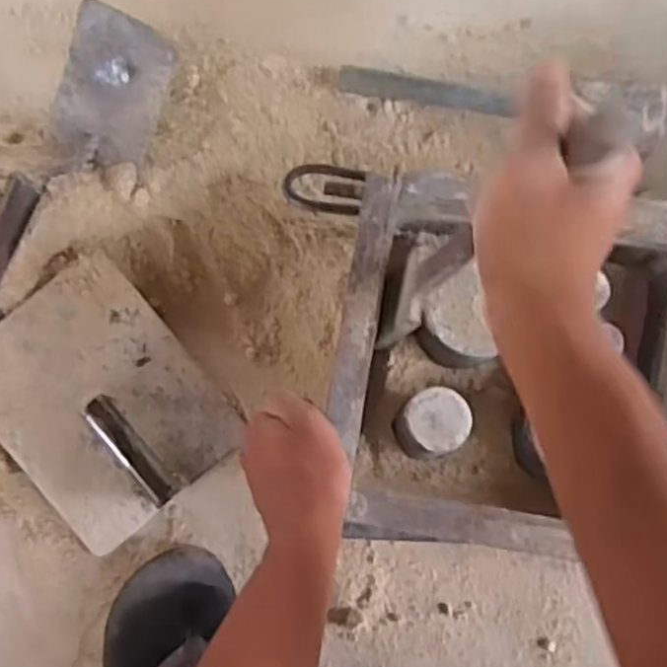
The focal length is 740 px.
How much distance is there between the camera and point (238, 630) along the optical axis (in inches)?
13.85

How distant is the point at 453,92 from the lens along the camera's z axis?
0.661m

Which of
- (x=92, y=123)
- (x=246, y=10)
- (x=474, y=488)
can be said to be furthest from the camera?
(x=246, y=10)

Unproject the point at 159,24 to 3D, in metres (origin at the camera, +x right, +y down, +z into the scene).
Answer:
(-0.162, -0.285, 0.705)

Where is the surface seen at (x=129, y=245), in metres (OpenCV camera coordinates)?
(-0.176, -0.076, 0.638)

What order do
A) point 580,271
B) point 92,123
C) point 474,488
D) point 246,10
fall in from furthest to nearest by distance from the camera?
point 246,10, point 92,123, point 474,488, point 580,271

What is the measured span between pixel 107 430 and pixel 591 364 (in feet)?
1.184

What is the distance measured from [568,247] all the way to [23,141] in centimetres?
50.8

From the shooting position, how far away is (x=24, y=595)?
58.3 centimetres

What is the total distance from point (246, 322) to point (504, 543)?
0.280m

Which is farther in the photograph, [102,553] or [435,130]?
[435,130]

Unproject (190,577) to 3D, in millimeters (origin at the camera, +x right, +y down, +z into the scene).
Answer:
(-114, 196, 574)

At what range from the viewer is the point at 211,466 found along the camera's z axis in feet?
2.007

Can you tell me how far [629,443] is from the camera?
32.3 centimetres

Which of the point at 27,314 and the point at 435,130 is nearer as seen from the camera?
the point at 27,314

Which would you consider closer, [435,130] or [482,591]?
[482,591]

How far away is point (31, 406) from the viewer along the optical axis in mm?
599

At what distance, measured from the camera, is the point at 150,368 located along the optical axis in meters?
0.617

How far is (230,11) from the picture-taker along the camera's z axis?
71.7 centimetres

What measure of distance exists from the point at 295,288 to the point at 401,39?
25.0cm

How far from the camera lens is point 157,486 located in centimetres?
55.6

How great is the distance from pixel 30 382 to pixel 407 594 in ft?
1.176

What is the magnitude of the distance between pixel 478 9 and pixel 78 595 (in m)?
0.620
